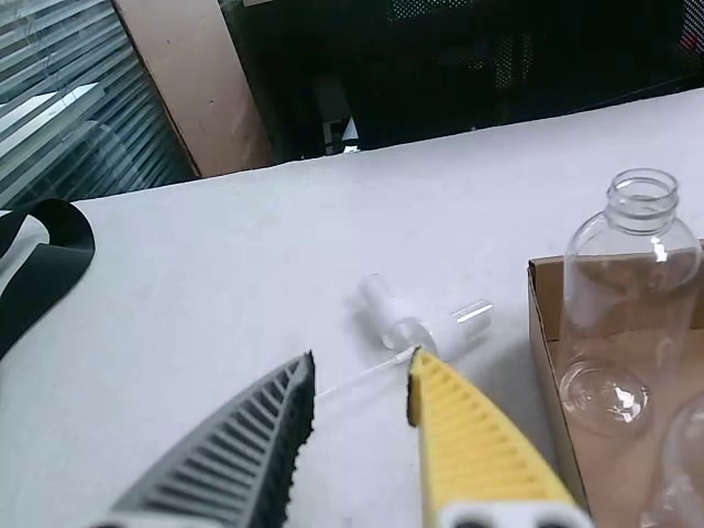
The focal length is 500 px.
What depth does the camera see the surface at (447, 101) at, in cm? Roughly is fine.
Roughly 60 centimetres from the viewpoint.
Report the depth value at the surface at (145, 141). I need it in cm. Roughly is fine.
I'd estimate 108 centimetres.
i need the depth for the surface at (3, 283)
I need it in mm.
It's about 429 millimetres away.
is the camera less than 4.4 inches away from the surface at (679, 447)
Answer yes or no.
No.
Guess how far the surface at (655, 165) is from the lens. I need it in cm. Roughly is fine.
It's 36 centimetres away.
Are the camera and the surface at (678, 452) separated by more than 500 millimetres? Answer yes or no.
No.
